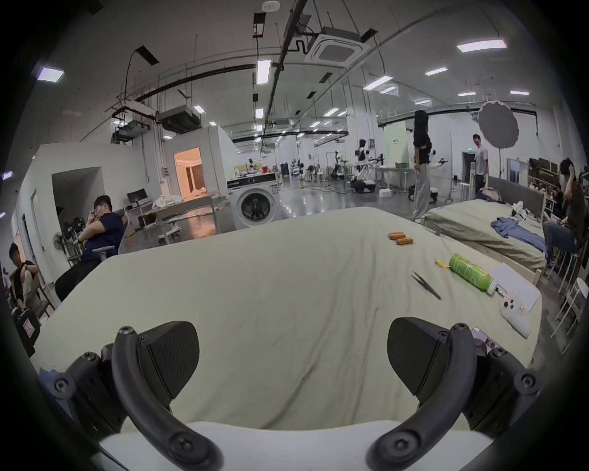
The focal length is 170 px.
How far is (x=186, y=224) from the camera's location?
3871 mm

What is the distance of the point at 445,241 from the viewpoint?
0.551 m

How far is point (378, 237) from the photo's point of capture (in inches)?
26.50

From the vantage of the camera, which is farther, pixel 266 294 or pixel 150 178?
pixel 150 178

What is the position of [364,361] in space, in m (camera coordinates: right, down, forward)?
(0.119, 0.216, 0.233)

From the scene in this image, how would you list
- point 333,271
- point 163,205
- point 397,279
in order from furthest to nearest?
point 163,205
point 333,271
point 397,279

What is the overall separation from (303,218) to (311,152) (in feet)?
24.084

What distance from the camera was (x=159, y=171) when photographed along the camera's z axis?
16.042 feet

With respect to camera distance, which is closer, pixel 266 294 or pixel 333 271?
pixel 266 294

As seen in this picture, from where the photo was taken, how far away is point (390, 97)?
6.216 metres

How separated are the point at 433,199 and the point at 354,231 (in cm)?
389.1

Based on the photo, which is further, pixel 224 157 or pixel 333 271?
pixel 224 157

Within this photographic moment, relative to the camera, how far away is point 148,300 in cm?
42.0

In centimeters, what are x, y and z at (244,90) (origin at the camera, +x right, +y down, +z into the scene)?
(-234.0, -681.4, 612.8)

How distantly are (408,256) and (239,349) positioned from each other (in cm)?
56.3

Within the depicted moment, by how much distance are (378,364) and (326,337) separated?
11.2cm

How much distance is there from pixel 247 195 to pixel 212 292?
1.669m

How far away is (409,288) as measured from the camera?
0.373m

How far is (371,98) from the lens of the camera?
17.413 ft

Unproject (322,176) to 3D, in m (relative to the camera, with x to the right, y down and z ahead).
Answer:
(1.264, -2.652, 7.485)

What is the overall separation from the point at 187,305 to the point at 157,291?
0.626 feet

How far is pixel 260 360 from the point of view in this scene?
264 mm

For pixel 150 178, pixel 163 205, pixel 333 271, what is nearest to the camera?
pixel 333 271
